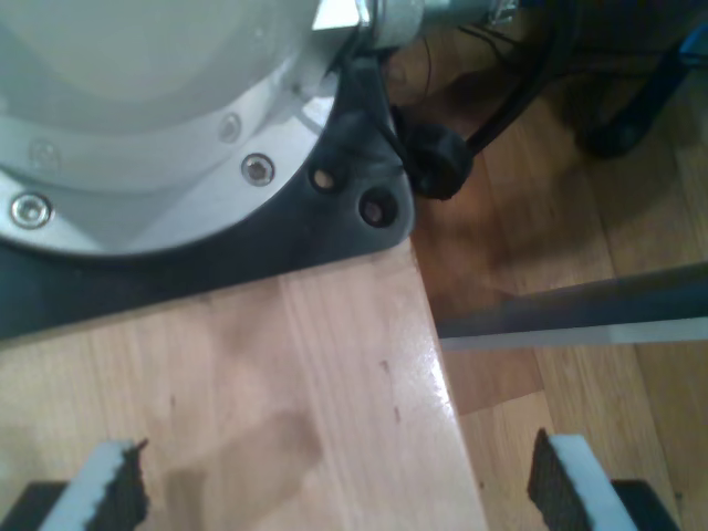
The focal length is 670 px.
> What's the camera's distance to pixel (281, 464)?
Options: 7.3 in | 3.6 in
7.3 in
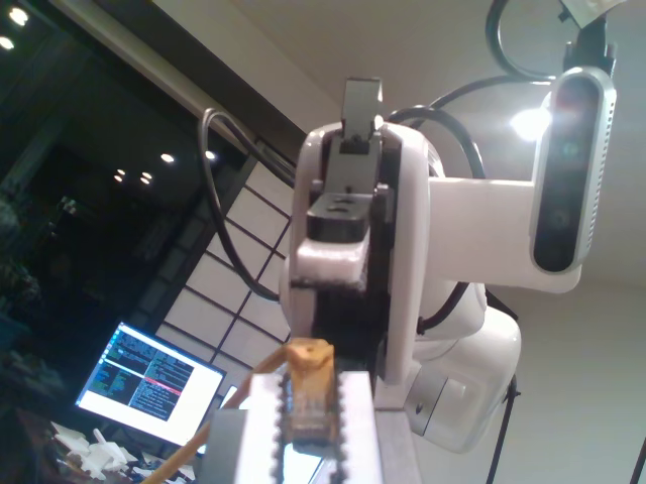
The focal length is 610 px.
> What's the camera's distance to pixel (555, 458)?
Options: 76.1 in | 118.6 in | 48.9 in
118.6 in
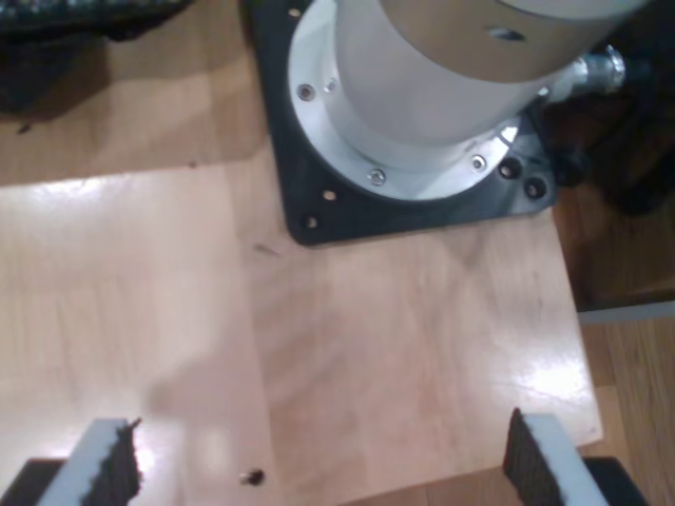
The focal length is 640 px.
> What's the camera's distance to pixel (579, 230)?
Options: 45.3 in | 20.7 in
45.3 in
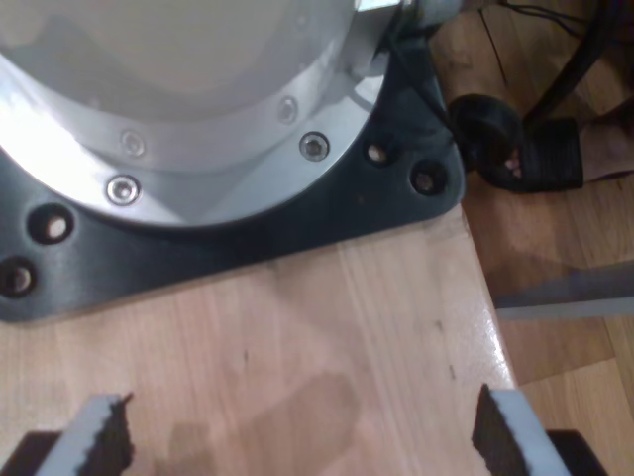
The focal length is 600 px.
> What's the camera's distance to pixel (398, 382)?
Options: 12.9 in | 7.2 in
7.2 in
